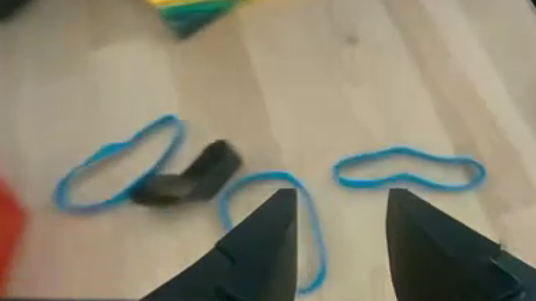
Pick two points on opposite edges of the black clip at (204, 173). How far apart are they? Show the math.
Physical size ≈ 5.1 cm
Edge pixels: (150, 204), (238, 155)
Size in the image = sqrt((238 - 150)^2 + (204 - 155)^2) = 101 px
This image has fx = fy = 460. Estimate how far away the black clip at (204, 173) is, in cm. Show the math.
Distance from the camera = focal length * physical size / size in the image = 460 * 5.1 / 101 = 23.2 cm
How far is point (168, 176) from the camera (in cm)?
24.1
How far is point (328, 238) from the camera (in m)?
0.238
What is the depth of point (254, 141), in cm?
26.1
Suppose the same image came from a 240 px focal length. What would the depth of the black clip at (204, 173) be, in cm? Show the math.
Distance from the camera = focal length * physical size / size in the image = 240 * 5.1 / 101 = 12.1 cm
